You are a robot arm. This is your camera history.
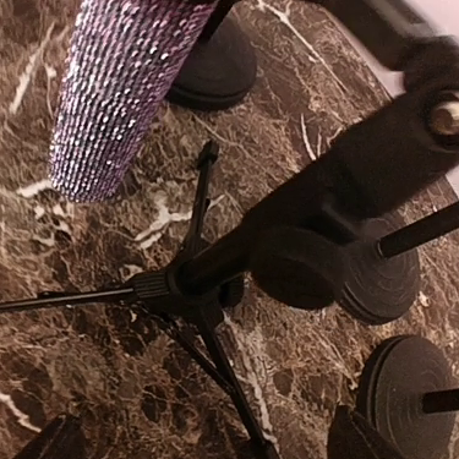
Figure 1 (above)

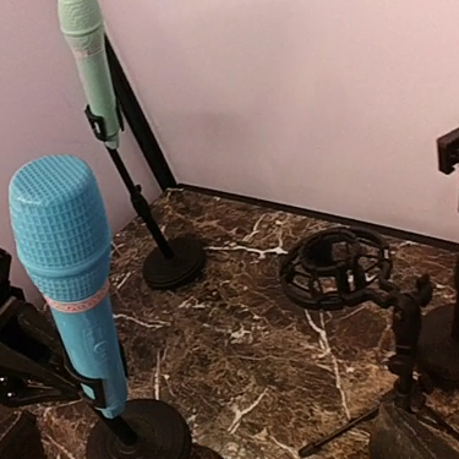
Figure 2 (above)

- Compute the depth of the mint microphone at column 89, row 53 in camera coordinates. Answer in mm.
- 401 mm
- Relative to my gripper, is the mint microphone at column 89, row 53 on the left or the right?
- Left
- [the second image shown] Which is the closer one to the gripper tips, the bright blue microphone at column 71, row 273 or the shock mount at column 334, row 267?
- The bright blue microphone
